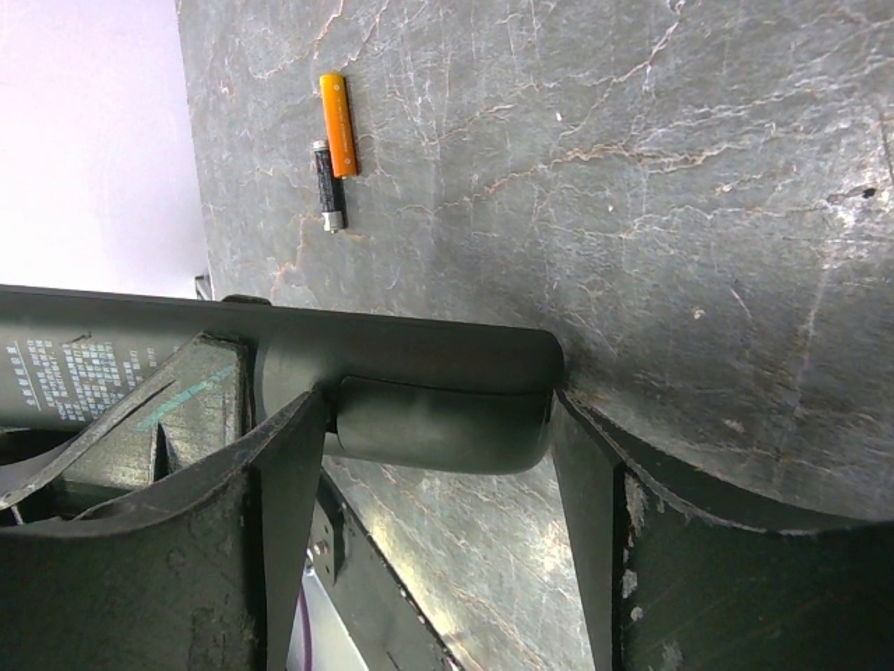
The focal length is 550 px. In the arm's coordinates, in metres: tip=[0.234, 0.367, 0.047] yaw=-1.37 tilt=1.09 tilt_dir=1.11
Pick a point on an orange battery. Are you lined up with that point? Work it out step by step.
Orange battery: at (337, 112)
Where the gripper would land if it went straight down: (436, 403)
Gap right in the picture ≈ -0.119 m
Gap up in the picture ≈ 0.084 m
Picture right, in the arm's axes = (cos(yaw), sin(yaw)) = (cos(-1.37), sin(-1.37)) = (0.199, -0.980)
Picture up, in the arm's axes = (-sin(yaw), cos(yaw)) = (0.980, 0.199)
Move = gap right × picture right + gap up × picture up = -0.119 × (0.199, -0.980) + 0.084 × (0.980, 0.199) = (0.059, 0.133) m
Target = tip + move = (0.234, 0.367) + (0.059, 0.133) = (0.293, 0.500) m
Distance to move = √(0.059² + 0.133²) = 0.145 m
Lined up (within 0.02 m)? 0.145 ≥ 0.02, so no
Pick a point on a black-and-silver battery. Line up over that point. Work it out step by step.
Black-and-silver battery: at (333, 220)
Where the gripper would land if it went straight down: (436, 403)
Gap right in the picture ≈ -0.135 m
Gap up in the picture ≈ 0.037 m
Picture right, in the arm's axes = (cos(yaw), sin(yaw)) = (cos(-1.37), sin(-1.37)) = (0.199, -0.980)
Picture up, in the arm's axes = (-sin(yaw), cos(yaw)) = (0.980, 0.199)
Move = gap right × picture right + gap up × picture up = -0.135 × (0.199, -0.980) + 0.037 × (0.980, 0.199) = (0.009, 0.140) m
Target = tip + move = (0.234, 0.367) + (0.009, 0.140) = (0.243, 0.507) m
Distance to move = √(0.009² + 0.140²) = 0.140 m
Lined up before the move (within 0.02 m)? 0.140 ≥ 0.02, so no
